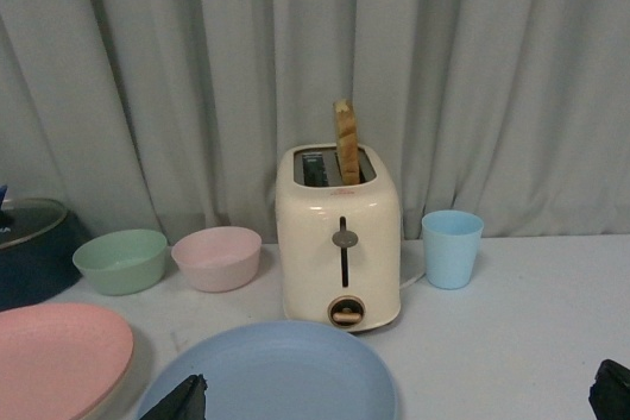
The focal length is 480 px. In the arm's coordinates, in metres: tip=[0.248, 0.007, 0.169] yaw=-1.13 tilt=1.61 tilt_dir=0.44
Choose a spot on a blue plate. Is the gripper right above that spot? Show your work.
Blue plate: pixel (276, 414)
Spot straight below the gripper: below the image
Gap right in the image ≈ -0.077 m
Gap up in the image ≈ 0.242 m
Image right, in the arm's axes = (cos(yaw), sin(yaw)) = (cos(-1.13), sin(-1.13)) = (0.427, -0.904)
Image up, in the arm's axes = (-sin(yaw), cos(yaw)) = (0.904, 0.427)
Move = gap right * image right + gap up * image up = -0.077 * (0.427, -0.904) + 0.242 * (0.904, 0.427) = (0.186, 0.173) m
Goal = tip + move = (0.248, 0.007) + (0.186, 0.173) = (0.434, 0.180) m
Distance to move = sqrt(0.186^2 + 0.173^2) = 0.254 m
Lined up (within 0.02 m)? 0.254 >= 0.02, so no
